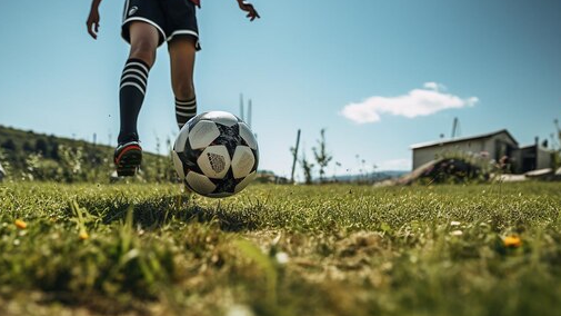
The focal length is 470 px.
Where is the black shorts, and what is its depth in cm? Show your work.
Position in the image: (160, 13)
Opposite edges: (124, 2), (197, 23)
Span in the image = √((197 − 124)² + (23 − 2)²) = 76 px
Real span ≈ 27.8 cm
Distance from the camera = focal length × real span / span in the image = 470 × 27.8 / 76 = 171.9 cm
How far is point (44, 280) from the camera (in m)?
0.75
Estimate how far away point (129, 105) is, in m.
1.51
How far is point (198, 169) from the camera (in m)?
1.40
